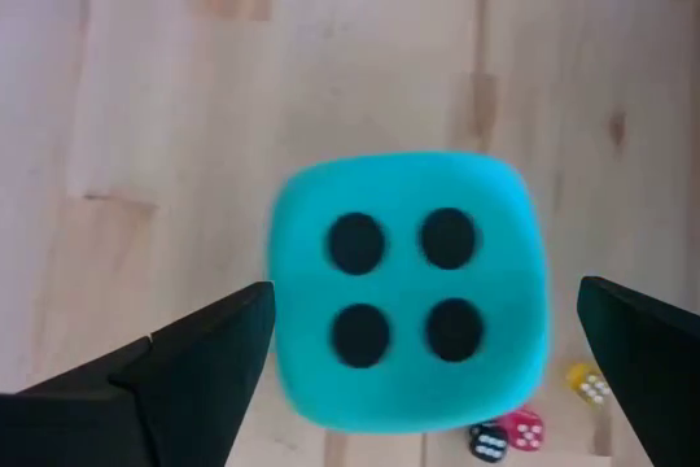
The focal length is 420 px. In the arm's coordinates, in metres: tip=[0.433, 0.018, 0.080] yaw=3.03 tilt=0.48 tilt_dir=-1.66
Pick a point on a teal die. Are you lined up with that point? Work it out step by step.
Teal die: pixel (408, 261)
Going straight down, the gripper lands at: (436, 301)
Error right in the picture ≈ -0.007 m
Error up in the picture ≈ 0.011 m
Picture right, in the arm's axes = (cos(yaw), sin(yaw)) = (cos(3.03), sin(3.03)) = (-0.994, 0.111)
Picture up, in the arm's axes = (-sin(yaw), cos(yaw)) = (-0.111, -0.994)
Move = error right × picture right + error up × picture up = -0.007 × (-0.994, 0.111) + 0.011 × (-0.111, -0.994) = (0.006, -0.012) m
New position = tip + move = (0.433, 0.018) + (0.006, -0.012) = (0.439, 0.006) m
Length of the move = √(0.006² + (-0.012)²) = 0.013 m
Lined up (within 0.02 m)? 0.013 < 0.02, so yes
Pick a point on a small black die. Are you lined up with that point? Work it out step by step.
Small black die: pixel (490, 439)
Going straight down, the gripper lands at: (436, 301)
Error right in the picture ≈ 0.028 m
Error up in the picture ≈ -0.062 m
Picture right, in the arm's axes = (cos(yaw), sin(yaw)) = (cos(3.03), sin(3.03)) = (-0.994, 0.111)
Picture up, in the arm's axes = (-sin(yaw), cos(yaw)) = (-0.111, -0.994)
Move = error right × picture right + error up × picture up = 0.028 × (-0.994, 0.111) + (-0.062) × (-0.111, -0.994) = (-0.021, 0.065) m
New position = tip + move = (0.433, 0.018) + (-0.021, 0.065) = (0.412, 0.083) m
Length of the move = √((-0.021)² + 0.065²) = 0.068 m
Lined up (within 0.02 m)? 0.068 ≥ 0.02, so no
